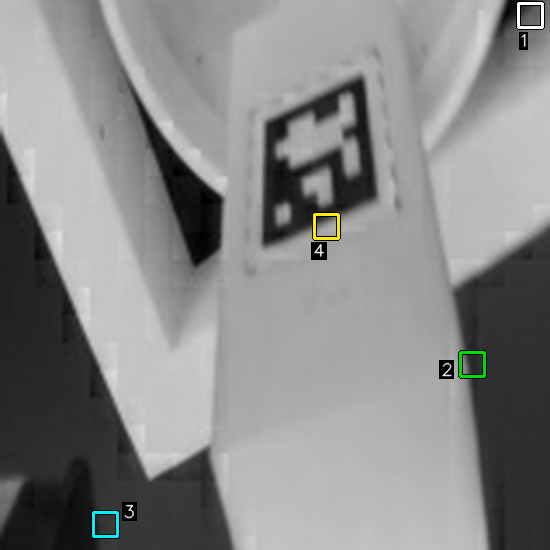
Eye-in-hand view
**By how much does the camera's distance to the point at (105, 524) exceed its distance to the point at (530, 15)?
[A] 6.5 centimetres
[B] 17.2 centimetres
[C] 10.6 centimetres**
[A]

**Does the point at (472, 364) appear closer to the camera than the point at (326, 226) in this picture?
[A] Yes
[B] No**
[B]

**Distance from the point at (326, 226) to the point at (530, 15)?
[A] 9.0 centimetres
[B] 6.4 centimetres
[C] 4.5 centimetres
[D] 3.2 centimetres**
[A]

